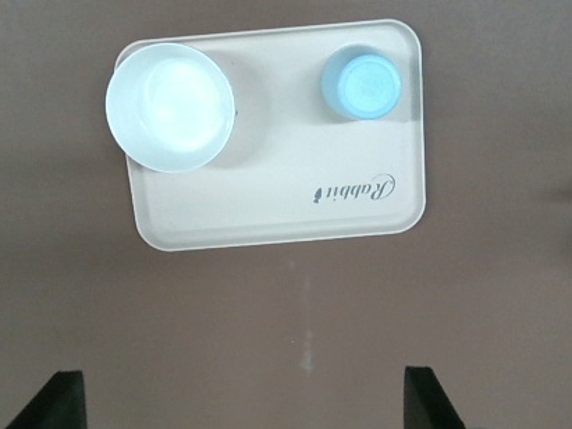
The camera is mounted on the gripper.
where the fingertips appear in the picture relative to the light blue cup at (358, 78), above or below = below
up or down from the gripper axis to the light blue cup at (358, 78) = up
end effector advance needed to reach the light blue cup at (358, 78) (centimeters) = 29.8
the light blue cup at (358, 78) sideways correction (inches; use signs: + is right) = +2.9
